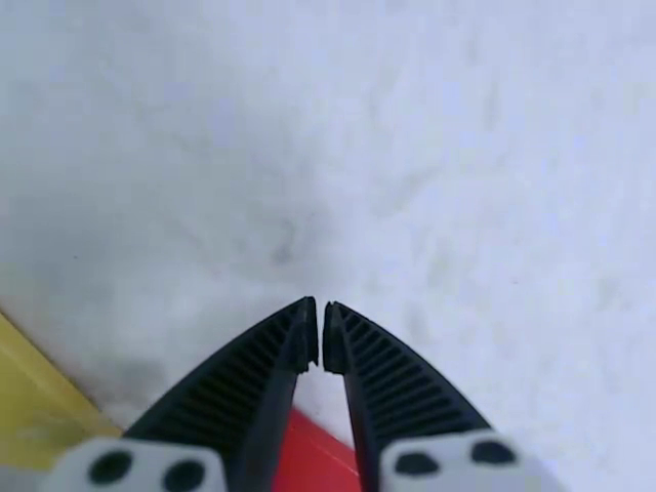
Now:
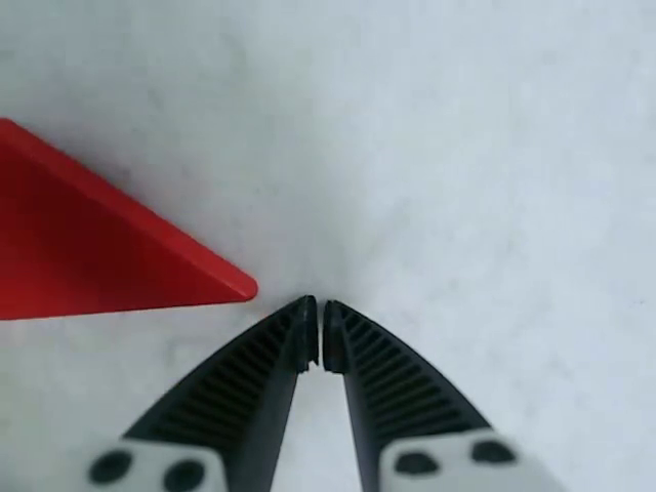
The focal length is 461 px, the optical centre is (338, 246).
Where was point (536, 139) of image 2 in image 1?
[616, 388]
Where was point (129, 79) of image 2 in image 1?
hidden
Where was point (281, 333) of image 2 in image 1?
on the gripper
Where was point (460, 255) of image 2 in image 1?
[562, 464]
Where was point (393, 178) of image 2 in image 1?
[514, 412]
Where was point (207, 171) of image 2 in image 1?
hidden
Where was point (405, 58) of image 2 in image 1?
[526, 339]
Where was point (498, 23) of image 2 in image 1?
[589, 320]
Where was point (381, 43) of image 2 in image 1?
[510, 331]
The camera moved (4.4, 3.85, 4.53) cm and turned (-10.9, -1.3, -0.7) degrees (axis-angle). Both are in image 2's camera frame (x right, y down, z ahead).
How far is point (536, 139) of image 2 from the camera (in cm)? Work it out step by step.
Match in image 1: (616, 388)
Lens distortion: small
With the camera's turn undone = (616, 388) rotated by (10.9, 1.3, 0.7) degrees = (618, 301)
Parallax in y = 301 - 139 = 162 px
Pixels from centre = 301 - 246 = 55 px
Depth = (focal length * move down - pixels from centre * move ahead) / parallax = (461 * 3.85 - 55 * 4.53) / 162 = (1774.85 - 249.15) / 162 = 1525.7 / 162 = 9.4 cm
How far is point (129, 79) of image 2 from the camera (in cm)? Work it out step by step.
Match in image 1: hidden, so can't triangulate
Estimated depth ≈ 9.6 cm
